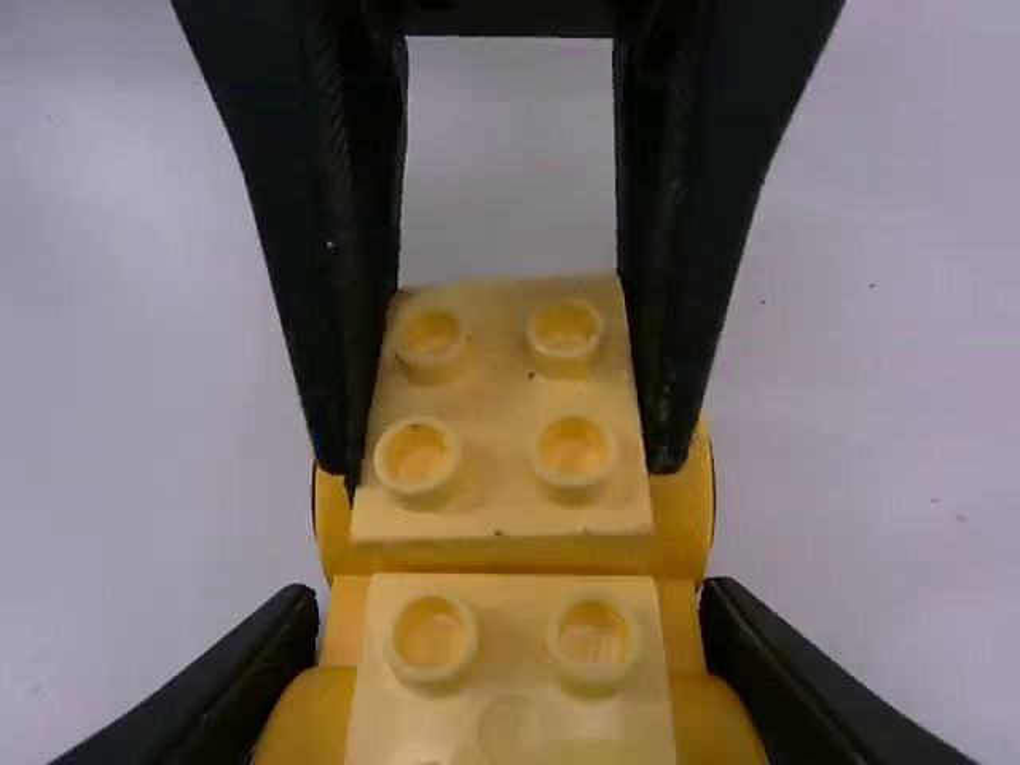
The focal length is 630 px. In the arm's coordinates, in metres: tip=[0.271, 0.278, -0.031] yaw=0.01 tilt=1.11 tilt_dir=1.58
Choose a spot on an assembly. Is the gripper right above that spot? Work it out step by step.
Assembly: at (502, 550)
Spot straight below the gripper: (516, 619)
Error right in the image ≈ -0.001 m
Error up in the image ≈ -0.004 m
Image right, in the arm's axes = (cos(yaw), sin(yaw)) = (cos(0.01), sin(0.01)) = (1.000, 0.010)
Image up, in the arm's axes = (-sin(yaw), cos(yaw)) = (-0.010, 1.000)
Move = error right · image right + error up · image up = -0.001 · (1.000, 0.010) + (-0.004) · (-0.010, 1.000) = (-0.001, -0.004) m
New position = tip + move = (0.271, 0.278) + (-0.001, -0.004) = (0.270, 0.274) m
Distance to move = √((-0.001)² + (-0.004)²) = 0.004 m
Lined up (within 0.02 m)? 0.004 < 0.02, so yes
